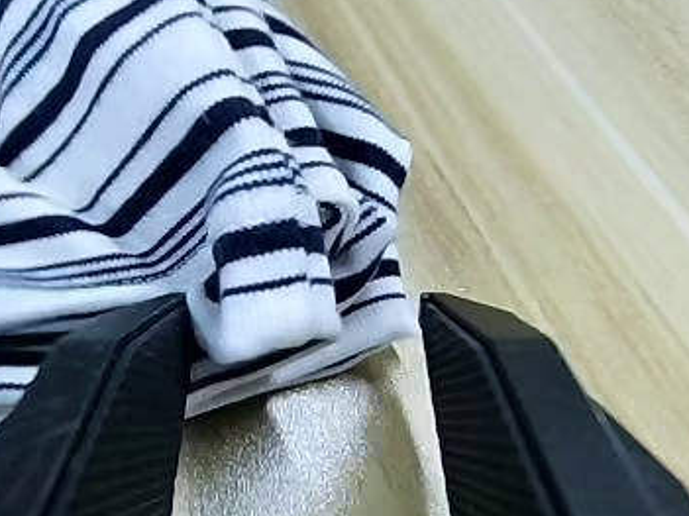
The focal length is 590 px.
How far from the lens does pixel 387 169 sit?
0.12 meters

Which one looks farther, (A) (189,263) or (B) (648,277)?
(B) (648,277)

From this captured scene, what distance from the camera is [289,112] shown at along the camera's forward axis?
10.9 centimetres

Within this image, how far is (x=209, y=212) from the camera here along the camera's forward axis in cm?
9.0

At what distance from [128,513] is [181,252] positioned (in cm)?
4.4

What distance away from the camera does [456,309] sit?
3.61 inches

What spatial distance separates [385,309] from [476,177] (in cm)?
4.7

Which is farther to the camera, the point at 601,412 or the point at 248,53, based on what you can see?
the point at 248,53

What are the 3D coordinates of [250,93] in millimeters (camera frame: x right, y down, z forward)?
(-16, -27, 99)

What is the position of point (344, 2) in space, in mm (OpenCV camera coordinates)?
(0, -71, 168)

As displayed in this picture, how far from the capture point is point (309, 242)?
0.290 feet

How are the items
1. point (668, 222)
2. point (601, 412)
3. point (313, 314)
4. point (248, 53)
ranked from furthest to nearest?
1. point (668, 222)
2. point (248, 53)
3. point (313, 314)
4. point (601, 412)

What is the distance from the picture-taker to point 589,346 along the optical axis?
12.0 centimetres

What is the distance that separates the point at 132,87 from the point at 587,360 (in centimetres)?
10.0

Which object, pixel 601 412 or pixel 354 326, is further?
pixel 354 326

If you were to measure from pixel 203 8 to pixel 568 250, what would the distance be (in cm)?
9.0

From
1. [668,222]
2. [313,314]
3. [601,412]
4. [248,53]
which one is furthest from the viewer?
[668,222]

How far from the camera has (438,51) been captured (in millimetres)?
164

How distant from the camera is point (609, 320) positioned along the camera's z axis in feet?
0.41

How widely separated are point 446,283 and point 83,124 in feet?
0.25

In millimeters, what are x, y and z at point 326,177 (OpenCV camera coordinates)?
(-3, -14, 103)

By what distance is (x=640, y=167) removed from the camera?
15.1 cm

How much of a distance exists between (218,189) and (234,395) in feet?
0.12
